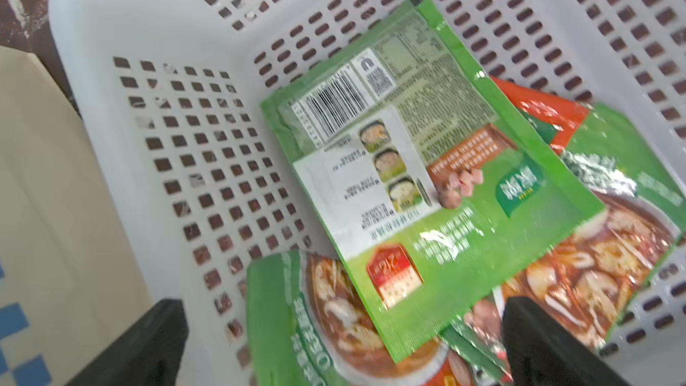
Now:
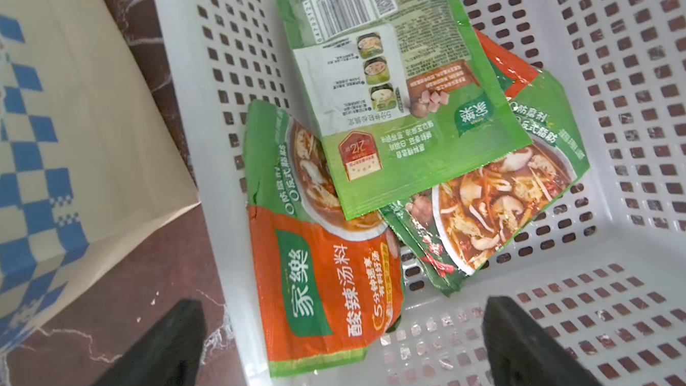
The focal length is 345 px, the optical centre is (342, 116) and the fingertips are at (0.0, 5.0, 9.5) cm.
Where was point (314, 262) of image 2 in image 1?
out of view
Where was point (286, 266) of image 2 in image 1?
out of view
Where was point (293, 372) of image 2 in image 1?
out of view
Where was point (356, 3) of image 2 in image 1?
[348, 92]
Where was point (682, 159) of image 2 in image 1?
out of view
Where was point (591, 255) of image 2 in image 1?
out of view
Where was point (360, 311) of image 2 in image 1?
out of view
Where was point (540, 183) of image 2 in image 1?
[631, 248]
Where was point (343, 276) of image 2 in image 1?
out of view
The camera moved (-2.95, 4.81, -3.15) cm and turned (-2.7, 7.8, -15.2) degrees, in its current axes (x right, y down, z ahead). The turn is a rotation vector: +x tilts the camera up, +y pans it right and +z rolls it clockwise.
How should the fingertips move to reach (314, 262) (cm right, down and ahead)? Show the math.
Match in image 1: out of view, so can't triangulate
Depth ≈ 17.8 cm
Right of the camera ≈ -1.5 cm
Down from the camera ≈ 7.1 cm
From the fingertips = (right, down, depth) - fingertips = (-1.5, 7.1, 17.8) - (0.0, 5.0, 9.5) = (-1.5, 2.1, 8.3) cm
If I closed now, would that point be between the fingertips? no
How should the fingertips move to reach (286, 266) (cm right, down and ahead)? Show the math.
Match in image 1: out of view, so can't triangulate
Depth ≈ 16.2 cm
Right of the camera ≈ -2.6 cm
Down from the camera ≈ 6.6 cm
From the fingertips = (right, down, depth) - fingertips = (-2.6, 6.6, 16.2) - (0.0, 5.0, 9.5) = (-2.6, 1.6, 6.7) cm
If I closed now, would that point be between the fingertips? no
